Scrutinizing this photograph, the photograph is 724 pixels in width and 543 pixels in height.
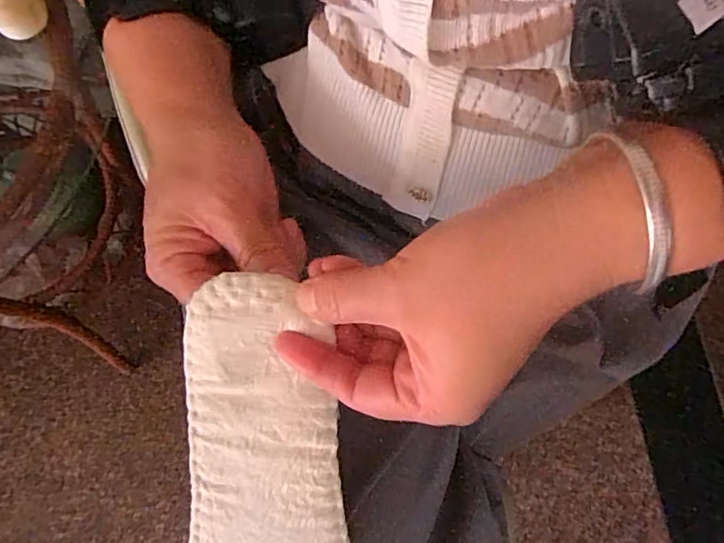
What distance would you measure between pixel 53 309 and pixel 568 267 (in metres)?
0.741

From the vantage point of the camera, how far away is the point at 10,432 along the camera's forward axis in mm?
919

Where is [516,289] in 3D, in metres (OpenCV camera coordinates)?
(0.049, 0.006, 0.174)

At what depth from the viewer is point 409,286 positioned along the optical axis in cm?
18.3

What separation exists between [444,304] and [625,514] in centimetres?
86.1

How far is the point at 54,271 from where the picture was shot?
73.5 cm

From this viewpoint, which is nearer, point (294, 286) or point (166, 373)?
point (294, 286)

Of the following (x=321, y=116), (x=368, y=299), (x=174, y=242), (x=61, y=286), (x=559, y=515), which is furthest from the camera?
(x=559, y=515)

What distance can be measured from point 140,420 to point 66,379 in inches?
5.80

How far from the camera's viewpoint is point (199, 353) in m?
0.234

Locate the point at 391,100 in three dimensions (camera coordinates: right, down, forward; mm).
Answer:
(14, -78, 260)

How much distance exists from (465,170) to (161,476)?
2.688ft

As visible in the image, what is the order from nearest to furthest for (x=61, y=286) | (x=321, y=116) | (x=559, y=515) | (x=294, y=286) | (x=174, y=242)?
(x=294, y=286), (x=174, y=242), (x=321, y=116), (x=61, y=286), (x=559, y=515)

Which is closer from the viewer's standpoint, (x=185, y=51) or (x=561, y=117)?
(x=561, y=117)

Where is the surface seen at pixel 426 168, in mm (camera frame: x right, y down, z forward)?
(31, -49, 272)

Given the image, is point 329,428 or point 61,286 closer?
point 329,428

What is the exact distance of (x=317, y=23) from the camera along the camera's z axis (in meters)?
0.266

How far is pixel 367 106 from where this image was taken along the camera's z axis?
267mm

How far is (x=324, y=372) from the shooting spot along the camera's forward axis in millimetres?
216

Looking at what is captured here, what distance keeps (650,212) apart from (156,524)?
91.8 centimetres

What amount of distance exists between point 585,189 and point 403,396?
95 mm

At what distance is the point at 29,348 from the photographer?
93.8 cm

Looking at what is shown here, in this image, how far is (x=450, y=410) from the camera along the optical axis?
0.640ft
